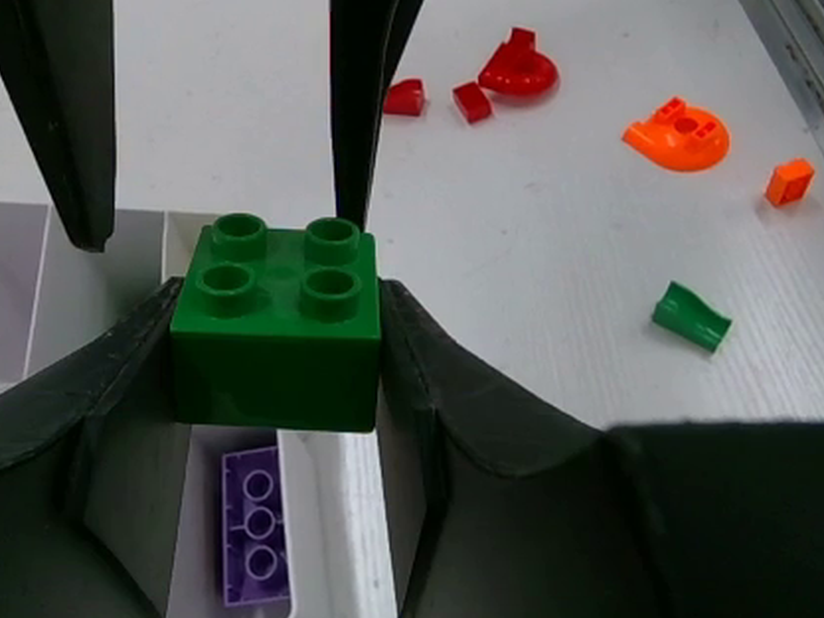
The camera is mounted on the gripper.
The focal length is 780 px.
### If the image is split into two equal columns numbered 0 and 1 from the right, which holds the purple brick @ (253,532), column 0 or column 1?
column 1

### A hand reaching in from which edge of the photo is less likely to knock the green brick @ (275,320), left or right?
right

### If a point cloud filter discards everything beyond a cutoff distance, which of the purple brick @ (253,532) or the green brick @ (275,320) could survive while the other is cut?
the green brick

